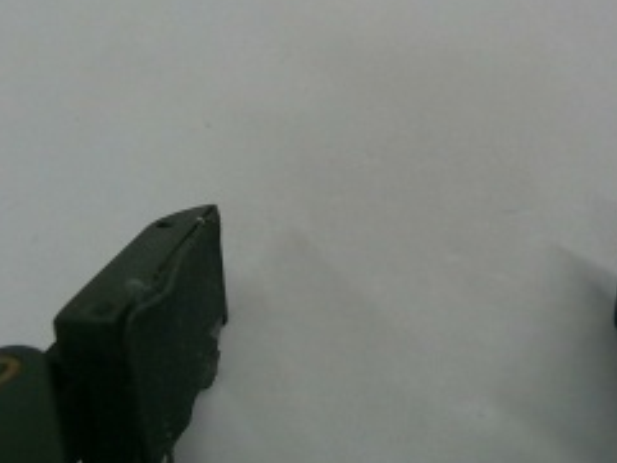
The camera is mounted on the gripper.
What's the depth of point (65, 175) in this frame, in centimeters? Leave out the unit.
13.3
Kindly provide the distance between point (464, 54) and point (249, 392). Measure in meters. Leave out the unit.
0.099
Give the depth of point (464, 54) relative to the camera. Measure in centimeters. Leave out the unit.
14.1
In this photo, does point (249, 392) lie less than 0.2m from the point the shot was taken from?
yes
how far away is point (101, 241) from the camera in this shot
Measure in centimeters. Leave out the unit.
12.5
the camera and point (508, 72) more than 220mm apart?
no
